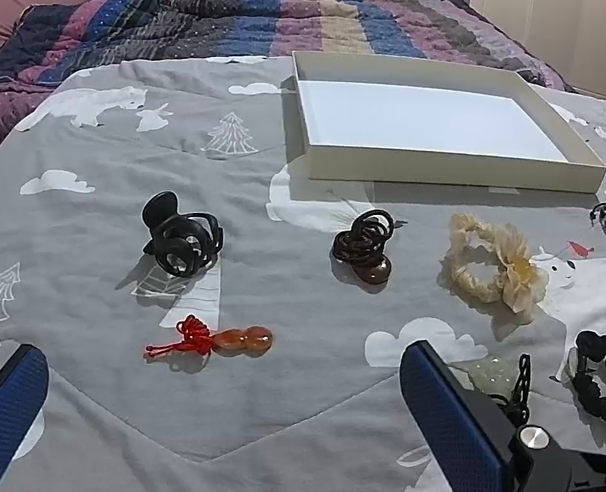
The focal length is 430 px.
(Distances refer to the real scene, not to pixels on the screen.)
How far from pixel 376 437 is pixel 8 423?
0.18 metres

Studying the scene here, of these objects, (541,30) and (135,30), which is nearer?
(135,30)

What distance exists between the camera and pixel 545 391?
0.757 feet

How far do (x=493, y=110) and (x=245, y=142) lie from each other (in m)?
0.34

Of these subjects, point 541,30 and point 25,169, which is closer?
point 25,169

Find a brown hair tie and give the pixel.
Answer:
(364, 246)

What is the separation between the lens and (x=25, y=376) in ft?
0.29

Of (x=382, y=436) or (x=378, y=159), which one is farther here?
(x=378, y=159)

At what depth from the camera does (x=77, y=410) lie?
200 millimetres

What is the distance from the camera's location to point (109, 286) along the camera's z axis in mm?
265

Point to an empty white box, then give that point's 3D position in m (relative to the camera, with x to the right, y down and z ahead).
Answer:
(583, 181), at (0.301, -0.062, 0.381)

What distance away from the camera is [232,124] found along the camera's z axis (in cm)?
43.2

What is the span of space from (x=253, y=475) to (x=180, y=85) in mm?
458

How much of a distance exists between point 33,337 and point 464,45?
61.04 inches

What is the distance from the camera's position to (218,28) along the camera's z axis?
1392 mm

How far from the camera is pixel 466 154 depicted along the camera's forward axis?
35.2 centimetres

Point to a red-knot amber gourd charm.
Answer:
[219, 341]

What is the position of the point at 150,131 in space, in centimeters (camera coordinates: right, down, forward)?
(-15.4, -11.9, 41.3)

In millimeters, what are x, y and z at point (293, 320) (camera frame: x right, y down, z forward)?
(-5, 45, 261)

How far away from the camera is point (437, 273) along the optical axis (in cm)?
29.7

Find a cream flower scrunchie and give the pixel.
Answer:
(496, 267)
